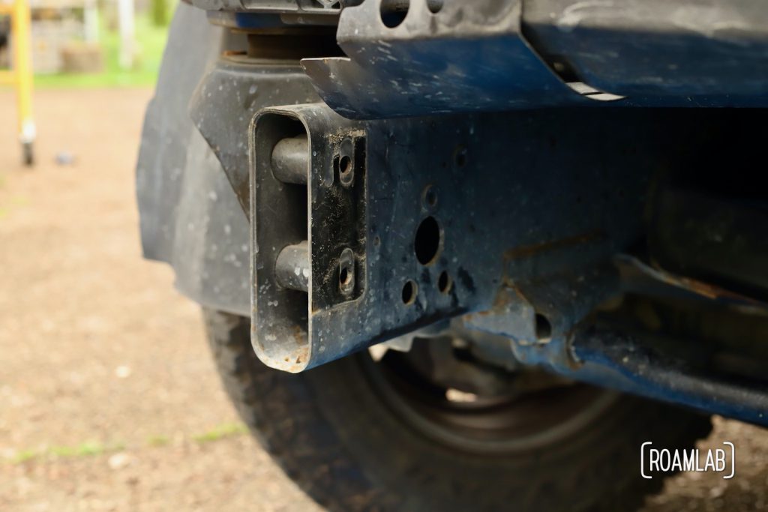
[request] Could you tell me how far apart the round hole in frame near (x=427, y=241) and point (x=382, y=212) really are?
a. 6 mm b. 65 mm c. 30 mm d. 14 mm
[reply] b. 65 mm
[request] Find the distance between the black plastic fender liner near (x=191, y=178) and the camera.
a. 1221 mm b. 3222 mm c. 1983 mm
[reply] a. 1221 mm
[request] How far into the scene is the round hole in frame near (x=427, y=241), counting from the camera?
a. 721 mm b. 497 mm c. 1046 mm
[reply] c. 1046 mm
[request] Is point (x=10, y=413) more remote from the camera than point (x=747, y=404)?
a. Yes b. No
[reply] a. Yes
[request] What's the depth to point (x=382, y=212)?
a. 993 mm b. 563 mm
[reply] a. 993 mm
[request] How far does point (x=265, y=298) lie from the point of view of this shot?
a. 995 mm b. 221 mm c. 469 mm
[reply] a. 995 mm
